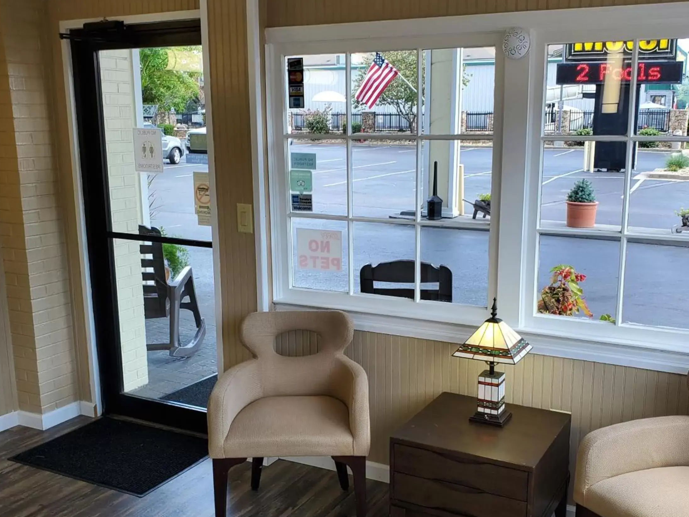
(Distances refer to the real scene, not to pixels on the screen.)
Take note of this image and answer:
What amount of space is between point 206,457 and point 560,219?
2.11m

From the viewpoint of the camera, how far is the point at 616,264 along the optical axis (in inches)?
112

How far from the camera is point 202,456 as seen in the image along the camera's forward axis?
3747 millimetres

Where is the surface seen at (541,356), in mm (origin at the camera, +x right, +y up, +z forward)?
(829, -412, 3029)

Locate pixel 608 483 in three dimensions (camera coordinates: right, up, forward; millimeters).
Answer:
(903, -767, 2432)

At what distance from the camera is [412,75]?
3.17 metres

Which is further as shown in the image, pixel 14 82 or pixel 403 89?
pixel 14 82

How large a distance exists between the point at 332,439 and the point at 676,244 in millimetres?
1535

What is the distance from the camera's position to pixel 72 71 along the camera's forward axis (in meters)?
4.05

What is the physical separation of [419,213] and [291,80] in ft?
2.87

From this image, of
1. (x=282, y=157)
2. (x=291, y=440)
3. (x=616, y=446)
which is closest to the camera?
(x=616, y=446)

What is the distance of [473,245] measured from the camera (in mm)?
3155

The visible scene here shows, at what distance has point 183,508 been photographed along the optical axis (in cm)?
327

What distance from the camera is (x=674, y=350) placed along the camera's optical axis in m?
2.74

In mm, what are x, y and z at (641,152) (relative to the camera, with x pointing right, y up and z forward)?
(1139, 407, 2763)

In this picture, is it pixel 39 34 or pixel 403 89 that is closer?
pixel 403 89

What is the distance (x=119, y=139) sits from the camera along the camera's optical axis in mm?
4069

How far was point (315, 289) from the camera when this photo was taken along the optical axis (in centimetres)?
359

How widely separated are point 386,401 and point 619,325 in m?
1.12

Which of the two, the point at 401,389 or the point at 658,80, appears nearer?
the point at 658,80

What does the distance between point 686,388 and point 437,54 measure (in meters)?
1.68

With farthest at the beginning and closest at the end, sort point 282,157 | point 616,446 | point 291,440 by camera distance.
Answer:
1. point 282,157
2. point 291,440
3. point 616,446

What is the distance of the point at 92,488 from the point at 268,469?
82 centimetres
